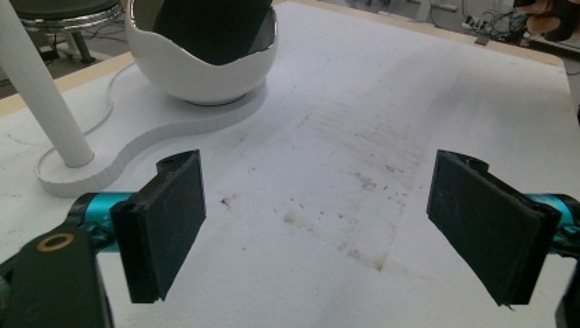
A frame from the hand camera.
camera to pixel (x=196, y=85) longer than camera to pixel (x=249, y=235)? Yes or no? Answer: Yes.
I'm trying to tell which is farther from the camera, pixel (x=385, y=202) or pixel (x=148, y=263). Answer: pixel (x=385, y=202)
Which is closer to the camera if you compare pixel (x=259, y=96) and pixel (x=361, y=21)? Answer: pixel (x=259, y=96)
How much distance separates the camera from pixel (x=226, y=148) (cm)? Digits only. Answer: 27.2
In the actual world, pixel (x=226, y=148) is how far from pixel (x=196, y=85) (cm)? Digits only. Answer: 6.0
